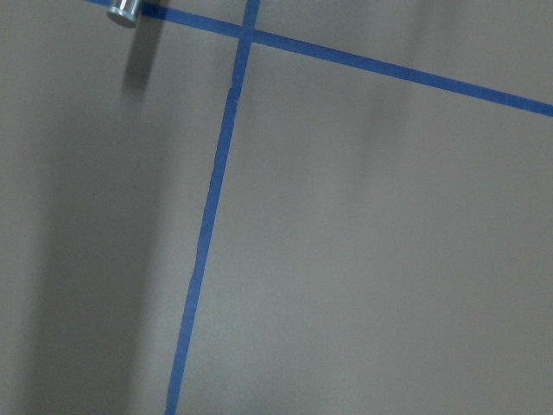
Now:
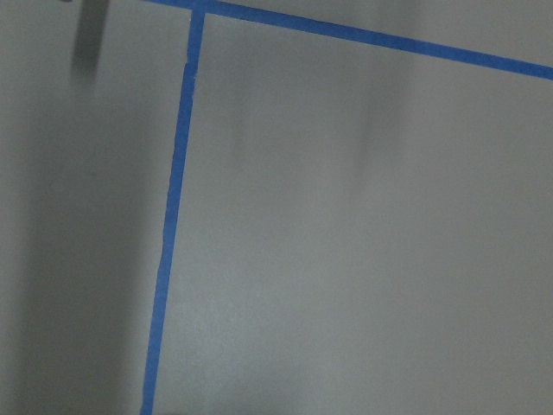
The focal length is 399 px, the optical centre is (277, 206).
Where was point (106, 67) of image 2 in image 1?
[155, 87]
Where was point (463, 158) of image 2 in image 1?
[485, 191]
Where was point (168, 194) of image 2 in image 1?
[204, 209]
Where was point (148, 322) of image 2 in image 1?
[176, 332]
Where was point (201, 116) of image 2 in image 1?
[241, 138]
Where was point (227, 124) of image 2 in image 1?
[265, 147]
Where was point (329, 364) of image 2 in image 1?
[347, 382]
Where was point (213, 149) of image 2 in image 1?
[250, 169]
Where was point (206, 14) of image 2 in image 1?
[252, 43]
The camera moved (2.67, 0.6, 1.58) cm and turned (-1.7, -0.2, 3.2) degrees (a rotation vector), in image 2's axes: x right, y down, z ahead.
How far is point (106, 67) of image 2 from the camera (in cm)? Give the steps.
In image 1: (155, 87)
Lens distortion: small
With the camera's turn undone = (155, 87) rotated by (1.7, 0.2, -3.2) degrees = (149, 81)
Shift in x = 149 − 106 = 43 px
Pixels from centre = 149 − 277 = -128 px
Depth = (focal length × move right − pixels from centre × move ahead) / shift = (399 × 2.67 − (-128) × 1.58) / 43 = (1065.33 − (-202.24)) / 43 = 1267.57 / 43 = 29.5 cm
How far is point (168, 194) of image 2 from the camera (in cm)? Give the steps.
In image 1: (204, 209)
Lens distortion: small
With the camera's turn undone = (204, 209) rotated by (1.7, 0.2, -3.2) degrees = (205, 201)
Shift in x = 205 − 168 = 37 px
Pixels from centre = 205 − 277 = -72 px
Depth = (focal length × move right − pixels from centre × move ahead) / shift = (399 × 2.67 − (-72) × 1.58) / 37 = (1065.33 − (-113.76)) / 37 = 1179.09 / 37 = 31.9 cm
